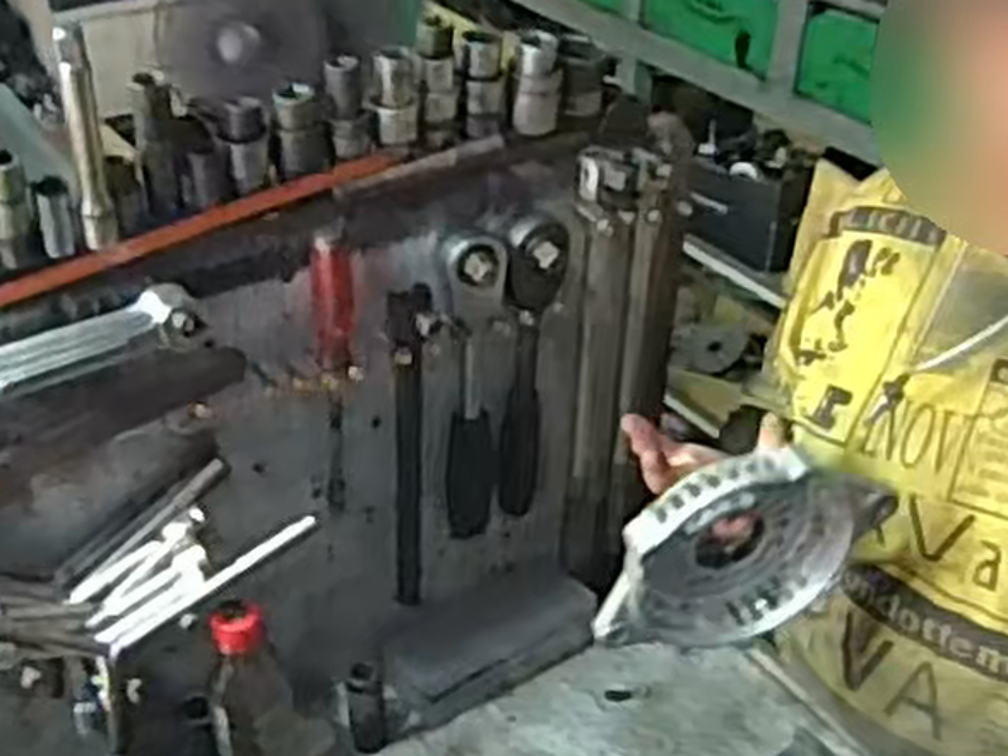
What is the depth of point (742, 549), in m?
0.760
